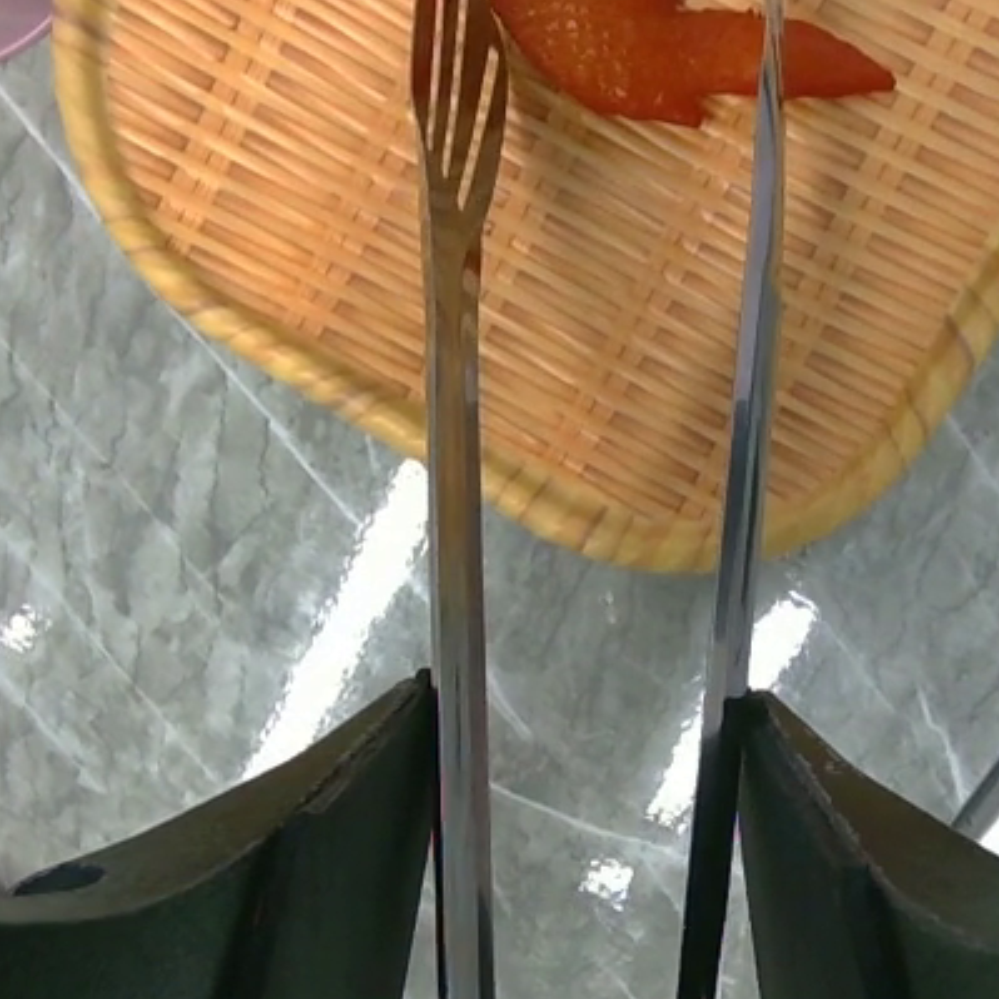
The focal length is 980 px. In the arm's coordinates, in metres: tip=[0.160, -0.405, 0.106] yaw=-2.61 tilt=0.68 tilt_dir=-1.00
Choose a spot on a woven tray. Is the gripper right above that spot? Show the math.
Woven tray: pixel (234, 106)
Where the gripper would land: (620, 583)
Error right in the image ≈ -0.081 m
Error up in the image ≈ 0.105 m
Image right, in the arm's axes = (cos(yaw), sin(yaw)) = (cos(-2.61), sin(-2.61)) = (-0.862, -0.507)
Image up, in the arm's axes = (-sin(yaw), cos(yaw)) = (0.507, -0.862)
Move = error right * image right + error up * image up = -0.081 * (-0.862, -0.507) + 0.105 * (0.507, -0.862) = (0.123, -0.049) m
Target = tip + move = (0.160, -0.405) + (0.123, -0.049) = (0.283, -0.454) m
Length of the move = sqrt(0.123^2 + (-0.049)^2) = 0.132 m
Lined up (within 0.02 m)? 0.132 >= 0.02, so no
